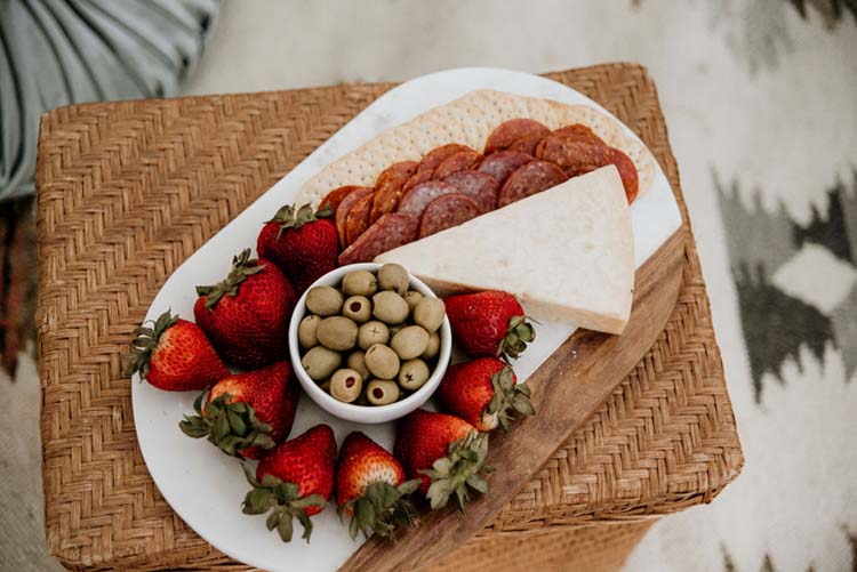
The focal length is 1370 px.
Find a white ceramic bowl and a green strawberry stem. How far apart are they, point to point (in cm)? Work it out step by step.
White ceramic bowl: pixel (367, 409), depth ≈ 64.8 cm
Green strawberry stem: pixel (227, 425), depth ≈ 63.8 cm
Difference in the image plane ≈ 6.5 cm
Depth difference = 64.8 - 63.8 = 1.0 cm
Straight-line distance = sqrt(difference in the image plane^2 + depth difference^2) = sqrt(6.5^2 + 1.0^2) = 6.6 cm
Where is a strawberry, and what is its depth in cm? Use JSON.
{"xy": [247, 411], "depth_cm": 64.1}
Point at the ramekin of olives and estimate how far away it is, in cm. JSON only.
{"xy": [369, 341], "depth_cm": 64.5}
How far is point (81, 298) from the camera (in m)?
0.734
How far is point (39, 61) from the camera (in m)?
0.915
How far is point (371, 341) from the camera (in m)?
0.646
